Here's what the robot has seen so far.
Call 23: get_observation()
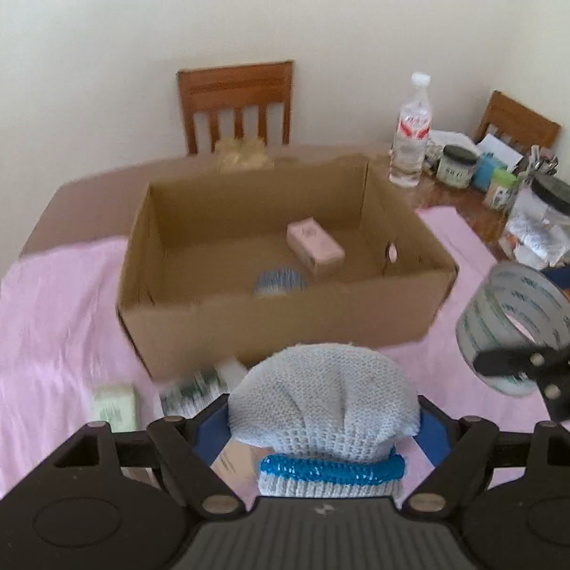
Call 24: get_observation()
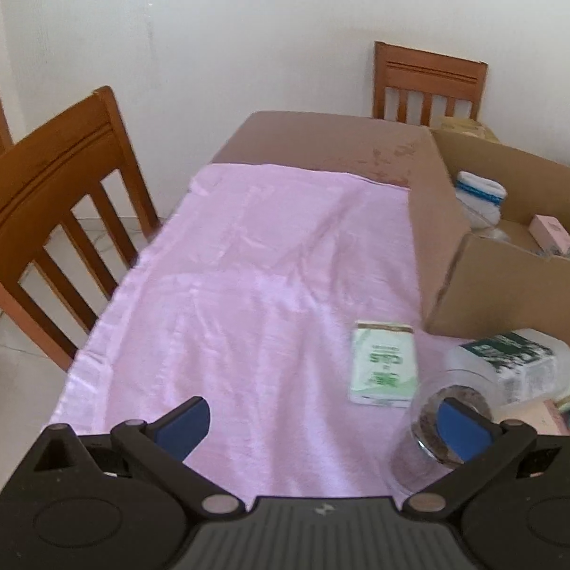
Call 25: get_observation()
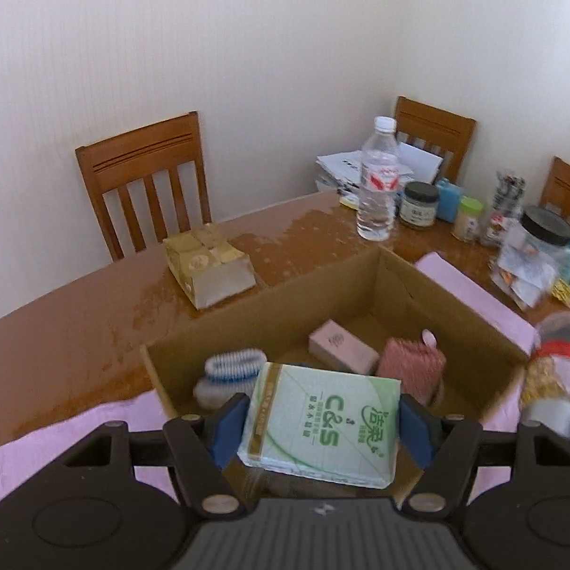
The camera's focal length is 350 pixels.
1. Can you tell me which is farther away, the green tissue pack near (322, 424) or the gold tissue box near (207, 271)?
gold tissue box
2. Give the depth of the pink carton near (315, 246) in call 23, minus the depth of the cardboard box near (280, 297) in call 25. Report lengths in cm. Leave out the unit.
7.5
